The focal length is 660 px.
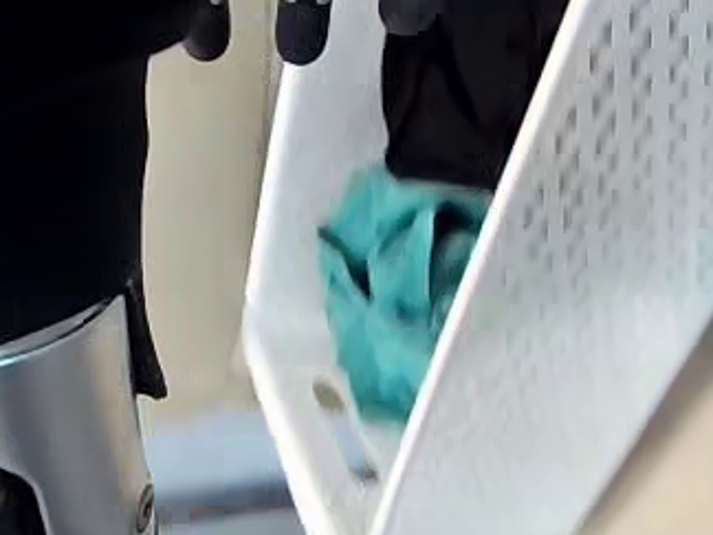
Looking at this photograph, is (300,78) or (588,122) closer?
(588,122)

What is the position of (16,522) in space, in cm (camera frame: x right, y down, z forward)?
(-3.4, 2.6, 6.4)

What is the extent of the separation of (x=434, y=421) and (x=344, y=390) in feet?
0.619

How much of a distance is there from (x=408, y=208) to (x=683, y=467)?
0.175 metres

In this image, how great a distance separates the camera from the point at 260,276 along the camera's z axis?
18.39 inches

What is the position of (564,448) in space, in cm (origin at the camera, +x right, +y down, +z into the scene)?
(8.8, 7.9, 33.0)

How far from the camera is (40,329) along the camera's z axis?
5.6 cm

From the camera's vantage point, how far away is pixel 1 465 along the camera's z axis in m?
0.060

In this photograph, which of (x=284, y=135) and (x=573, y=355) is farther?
(x=284, y=135)

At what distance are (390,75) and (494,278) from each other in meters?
0.186

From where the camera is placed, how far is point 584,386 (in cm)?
30.9

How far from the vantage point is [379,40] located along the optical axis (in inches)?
15.83

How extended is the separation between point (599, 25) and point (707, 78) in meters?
0.050

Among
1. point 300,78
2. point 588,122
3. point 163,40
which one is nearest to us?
point 163,40

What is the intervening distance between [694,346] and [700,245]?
0.060 meters

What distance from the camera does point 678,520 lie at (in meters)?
0.334

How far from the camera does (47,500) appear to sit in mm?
65

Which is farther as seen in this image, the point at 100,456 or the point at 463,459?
the point at 463,459

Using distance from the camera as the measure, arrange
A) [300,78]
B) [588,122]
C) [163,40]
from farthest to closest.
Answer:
1. [300,78]
2. [588,122]
3. [163,40]

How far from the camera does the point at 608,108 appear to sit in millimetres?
229

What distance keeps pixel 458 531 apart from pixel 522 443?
58 mm

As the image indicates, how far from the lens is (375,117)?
0.428 m

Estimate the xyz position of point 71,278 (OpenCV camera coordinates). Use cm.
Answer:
(-2.5, 0.1, 5.6)
